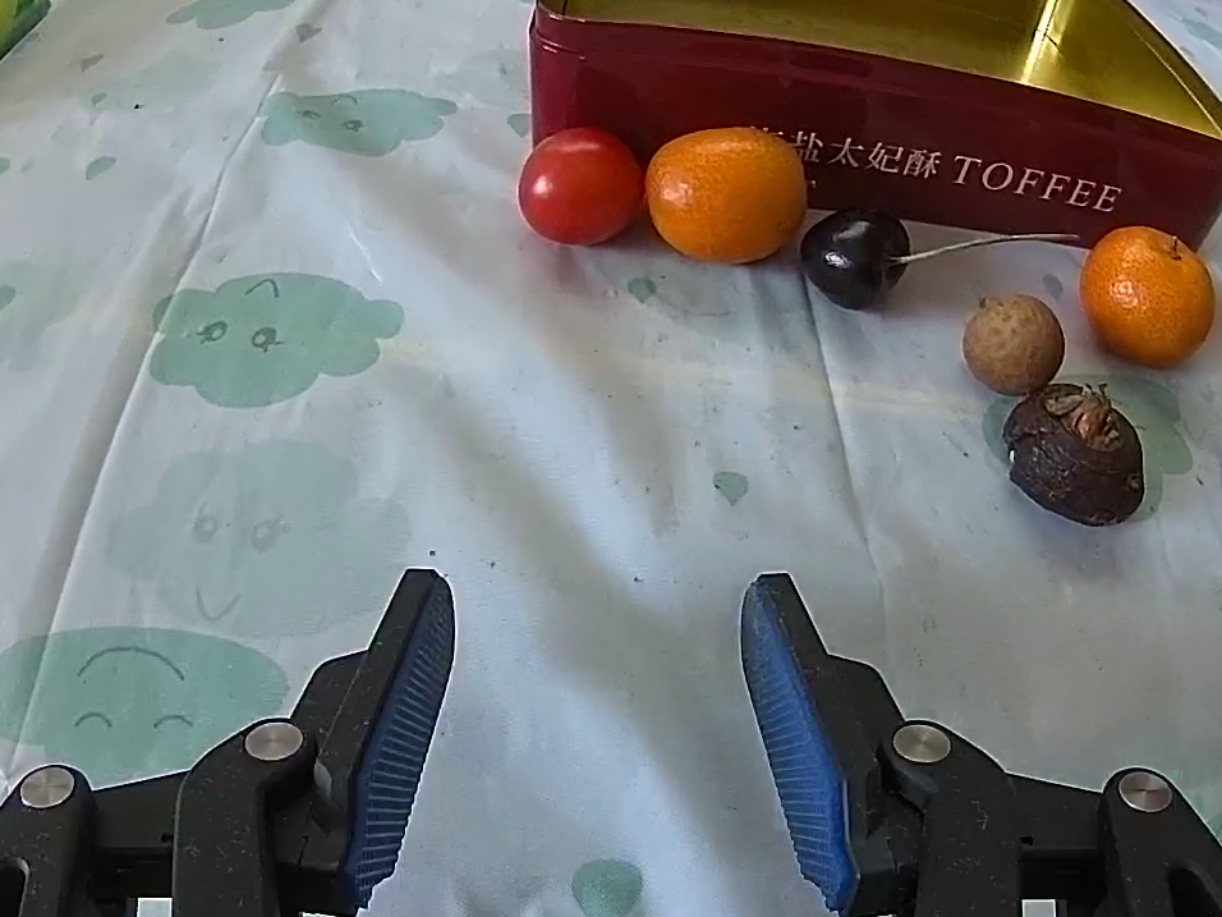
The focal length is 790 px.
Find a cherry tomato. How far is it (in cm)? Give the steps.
Pixel: (578, 187)
Edges: (518, 186), (642, 186)
Apparent span = 642 - 518 = 124 px
Physical span ≈ 3.1 cm
Distance = focal length × physical span / apparent span = 790 × 3.1 / 124 = 19.8 cm
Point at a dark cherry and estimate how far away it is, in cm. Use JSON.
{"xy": [855, 251], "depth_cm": 17.9}
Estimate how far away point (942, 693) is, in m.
0.131
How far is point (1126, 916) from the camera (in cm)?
4.7
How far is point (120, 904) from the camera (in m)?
0.058
